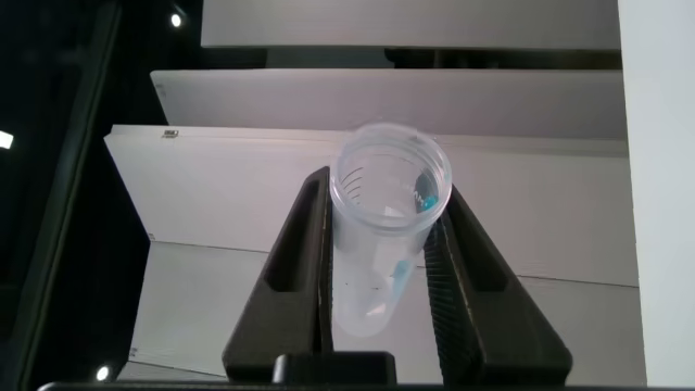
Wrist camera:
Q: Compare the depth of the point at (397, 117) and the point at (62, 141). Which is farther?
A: the point at (62, 141)
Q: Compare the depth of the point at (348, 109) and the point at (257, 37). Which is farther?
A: the point at (257, 37)
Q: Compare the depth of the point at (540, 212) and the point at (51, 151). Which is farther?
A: the point at (51, 151)
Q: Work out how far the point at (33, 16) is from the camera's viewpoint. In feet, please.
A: approximately 7.3 ft
